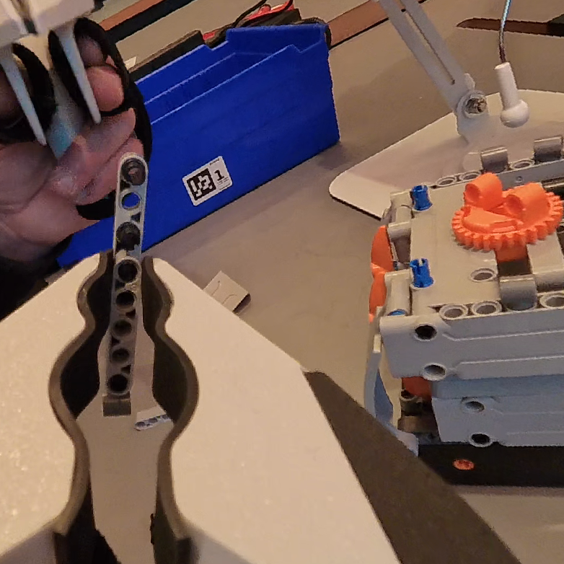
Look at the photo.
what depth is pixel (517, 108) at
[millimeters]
277 mm

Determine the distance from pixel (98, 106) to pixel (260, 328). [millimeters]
175 mm

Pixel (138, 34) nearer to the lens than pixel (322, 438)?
no

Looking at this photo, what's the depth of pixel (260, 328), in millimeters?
375 mm

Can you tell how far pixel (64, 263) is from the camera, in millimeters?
488 mm

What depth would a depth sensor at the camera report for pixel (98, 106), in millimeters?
257 mm

